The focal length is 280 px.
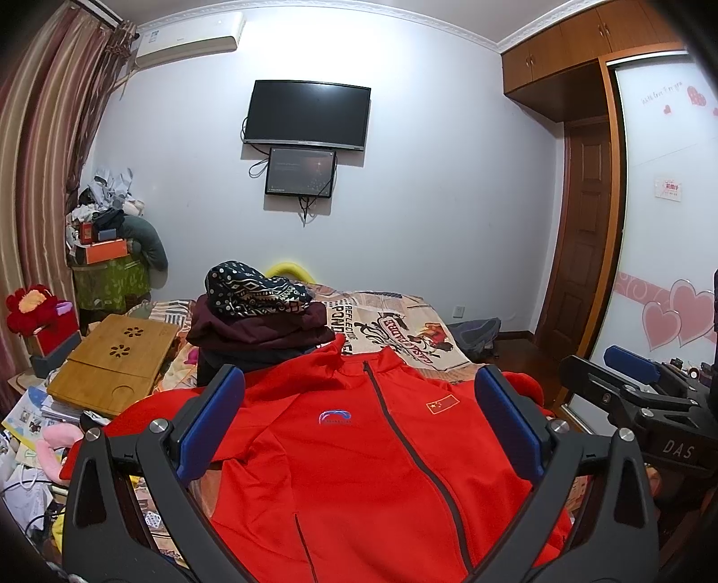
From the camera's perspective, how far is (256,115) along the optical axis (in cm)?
131.0

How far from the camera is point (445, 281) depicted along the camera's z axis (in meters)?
1.909

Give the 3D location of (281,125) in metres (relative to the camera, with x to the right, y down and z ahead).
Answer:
(-0.449, -0.954, 1.357)

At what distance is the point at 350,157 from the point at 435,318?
3.635 feet

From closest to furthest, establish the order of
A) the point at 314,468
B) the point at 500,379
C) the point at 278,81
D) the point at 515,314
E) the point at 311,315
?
the point at 500,379 → the point at 314,468 → the point at 311,315 → the point at 278,81 → the point at 515,314

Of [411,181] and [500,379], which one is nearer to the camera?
[500,379]

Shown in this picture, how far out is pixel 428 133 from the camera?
1.570 metres

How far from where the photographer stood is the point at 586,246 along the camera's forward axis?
1.533 m

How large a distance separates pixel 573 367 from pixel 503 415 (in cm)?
6.8

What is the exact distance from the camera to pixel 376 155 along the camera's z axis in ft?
5.150

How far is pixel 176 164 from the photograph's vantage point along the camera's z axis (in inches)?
53.13

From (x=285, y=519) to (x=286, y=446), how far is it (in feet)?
0.489

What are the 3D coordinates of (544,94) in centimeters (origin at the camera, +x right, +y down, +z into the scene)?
(134.4, -140.9, 126.3)

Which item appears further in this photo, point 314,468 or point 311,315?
point 311,315

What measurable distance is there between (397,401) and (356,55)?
76.36 inches

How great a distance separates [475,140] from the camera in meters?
1.624

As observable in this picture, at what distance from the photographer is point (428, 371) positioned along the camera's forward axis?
68.3 centimetres

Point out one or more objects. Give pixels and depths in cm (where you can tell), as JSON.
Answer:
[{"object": "red zip-up jacket", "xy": [359, 458], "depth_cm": 34.6}, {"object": "bed", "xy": [404, 323], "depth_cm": 96.2}, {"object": "wooden lap desk", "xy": [112, 359]}]
